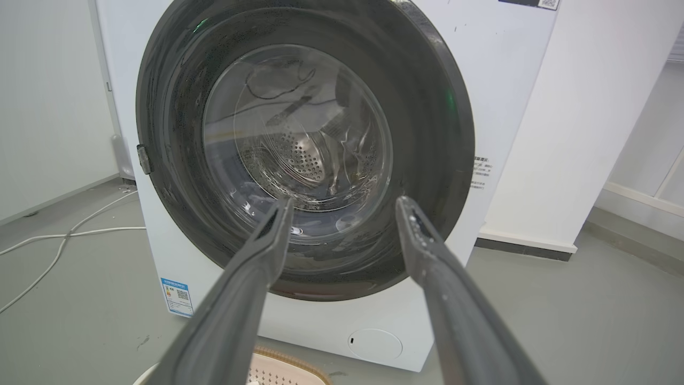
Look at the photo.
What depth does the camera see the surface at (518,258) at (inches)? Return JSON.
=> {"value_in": 37.3}
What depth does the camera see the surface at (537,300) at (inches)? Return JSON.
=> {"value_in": 30.2}
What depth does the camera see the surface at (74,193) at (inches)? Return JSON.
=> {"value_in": 40.1}
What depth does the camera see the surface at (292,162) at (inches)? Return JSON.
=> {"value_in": 18.0}
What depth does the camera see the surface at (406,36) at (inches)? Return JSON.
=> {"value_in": 10.8}
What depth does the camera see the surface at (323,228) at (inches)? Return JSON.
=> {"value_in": 17.7}
